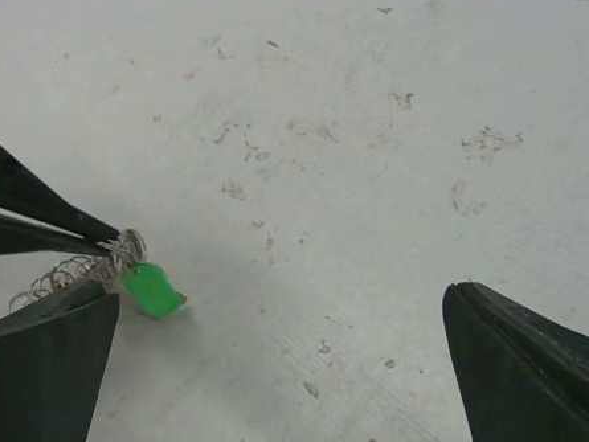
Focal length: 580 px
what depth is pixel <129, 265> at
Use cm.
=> 31.0 cm
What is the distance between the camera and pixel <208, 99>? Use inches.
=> 17.5 in
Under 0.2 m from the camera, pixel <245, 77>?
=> no
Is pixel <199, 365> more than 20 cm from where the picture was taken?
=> yes
